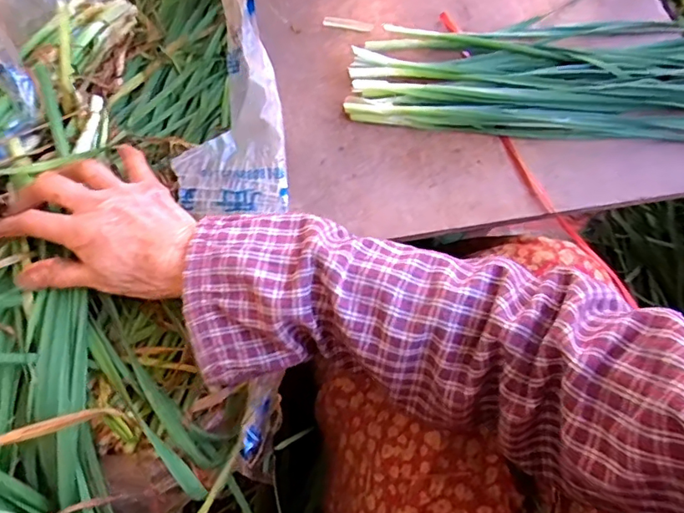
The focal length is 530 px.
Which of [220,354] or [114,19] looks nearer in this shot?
[220,354]

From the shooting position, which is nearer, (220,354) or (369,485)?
(220,354)

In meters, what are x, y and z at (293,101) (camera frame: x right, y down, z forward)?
(-0.046, -0.146, 0.493)

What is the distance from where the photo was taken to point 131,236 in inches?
13.94

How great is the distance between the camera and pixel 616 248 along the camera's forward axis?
2.812 feet

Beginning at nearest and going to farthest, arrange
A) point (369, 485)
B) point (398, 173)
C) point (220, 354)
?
1. point (220, 354)
2. point (369, 485)
3. point (398, 173)

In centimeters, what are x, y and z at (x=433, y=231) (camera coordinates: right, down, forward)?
(7.9, -2.1, 45.7)

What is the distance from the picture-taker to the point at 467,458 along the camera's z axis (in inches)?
14.90

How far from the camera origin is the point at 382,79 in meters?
0.492

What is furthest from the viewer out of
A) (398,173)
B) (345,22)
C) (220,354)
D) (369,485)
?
(345,22)

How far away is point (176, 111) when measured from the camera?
1.687 ft

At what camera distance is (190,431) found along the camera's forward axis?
353 mm

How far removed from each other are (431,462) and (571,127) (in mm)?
326

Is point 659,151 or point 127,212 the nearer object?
point 127,212

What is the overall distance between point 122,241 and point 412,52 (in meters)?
0.344

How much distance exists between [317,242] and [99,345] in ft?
0.577

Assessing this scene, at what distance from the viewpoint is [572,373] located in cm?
26.6

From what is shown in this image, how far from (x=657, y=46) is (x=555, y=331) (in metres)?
0.454

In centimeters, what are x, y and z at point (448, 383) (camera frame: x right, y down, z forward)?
(6.4, 7.7, 32.3)

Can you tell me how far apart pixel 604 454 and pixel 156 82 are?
495mm

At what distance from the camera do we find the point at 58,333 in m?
0.359

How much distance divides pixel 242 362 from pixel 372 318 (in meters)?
0.090

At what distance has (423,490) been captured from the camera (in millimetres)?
364
